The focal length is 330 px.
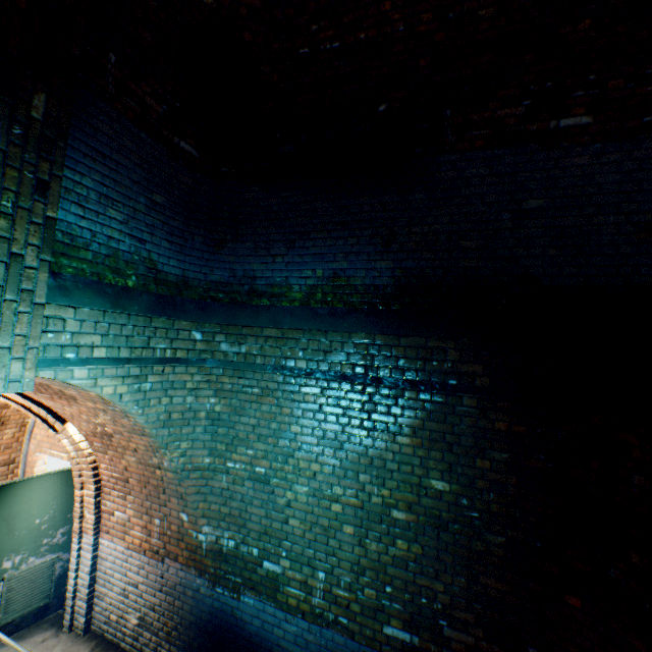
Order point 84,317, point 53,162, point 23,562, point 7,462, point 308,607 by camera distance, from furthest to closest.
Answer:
point 7,462
point 23,562
point 308,607
point 84,317
point 53,162

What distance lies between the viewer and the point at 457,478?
10.3ft

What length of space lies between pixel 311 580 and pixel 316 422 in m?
1.69

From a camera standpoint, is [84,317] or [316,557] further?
[316,557]

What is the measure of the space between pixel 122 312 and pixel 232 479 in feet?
7.66

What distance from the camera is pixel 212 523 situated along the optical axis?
13.2ft

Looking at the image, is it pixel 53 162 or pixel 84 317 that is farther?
pixel 84 317

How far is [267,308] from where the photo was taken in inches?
159

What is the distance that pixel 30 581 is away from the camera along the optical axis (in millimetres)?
4594

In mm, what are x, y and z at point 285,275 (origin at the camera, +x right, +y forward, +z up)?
(-495, 4008, 620)

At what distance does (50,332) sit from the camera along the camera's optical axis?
108 inches

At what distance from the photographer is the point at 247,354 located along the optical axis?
410 centimetres

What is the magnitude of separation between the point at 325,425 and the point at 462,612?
6.90 ft

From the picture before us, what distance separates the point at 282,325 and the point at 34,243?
2.32 metres

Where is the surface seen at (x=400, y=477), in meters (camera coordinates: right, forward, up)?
(0.76, 3.33, -1.54)

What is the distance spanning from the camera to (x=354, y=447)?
11.6 feet

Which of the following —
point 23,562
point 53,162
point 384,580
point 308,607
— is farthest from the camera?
point 23,562

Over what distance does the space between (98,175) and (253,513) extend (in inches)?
155

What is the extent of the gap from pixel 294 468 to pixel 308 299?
1964mm

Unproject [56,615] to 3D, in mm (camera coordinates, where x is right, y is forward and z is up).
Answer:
(-3984, 4820, -4286)

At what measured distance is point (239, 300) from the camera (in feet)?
13.7

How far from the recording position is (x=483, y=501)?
10.0 ft
